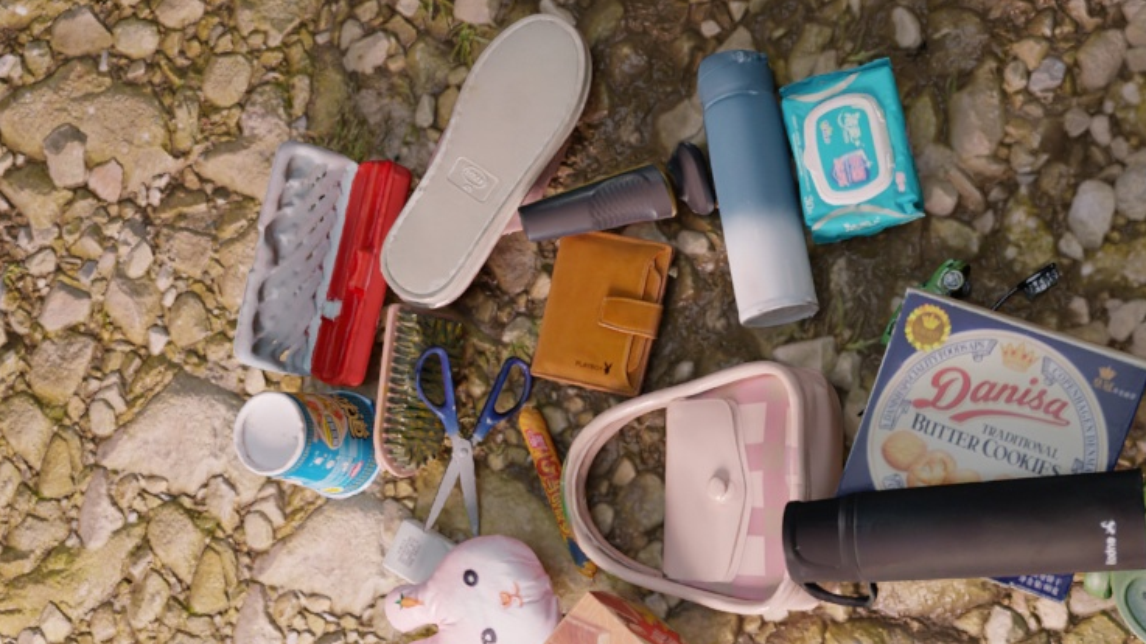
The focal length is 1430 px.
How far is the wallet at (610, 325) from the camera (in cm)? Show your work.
Edge pixels: (621, 235), (585, 388)
Real size across the view ≈ 13.1 cm
Size in the image = √((621 - 585)² + (388 - 235)²) = 157 px
Depth = focal length × real size / size in the image = 1430 × 13.1 / 157 = 119.3 cm
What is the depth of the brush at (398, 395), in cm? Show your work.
Edge pixels: (426, 309), (406, 476)
Real size across the view ≈ 14.5 cm
Size in the image = √((426 - 406)² + (476 - 309)²) = 168 px
Depth = focal length × real size / size in the image = 1430 × 14.5 / 168 = 123.4 cm
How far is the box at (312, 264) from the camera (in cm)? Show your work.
Edge pixels: (338, 153), (286, 374)
Real size across the view ≈ 19.6 cm
Size in the image = √((338 - 286)² + (374 - 153)²) = 227 px
Depth = focal length × real size / size in the image = 1430 × 19.6 / 227 = 123.5 cm
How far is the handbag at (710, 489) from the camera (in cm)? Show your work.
Edge pixels: (562, 473), (842, 471)
Real size across the view ≈ 22.2 cm
Size in the image = √((842 - 562)² + (473 - 471)²) = 280 px
Depth = focal length × real size / size in the image = 1430 × 22.2 / 280 = 113.4 cm
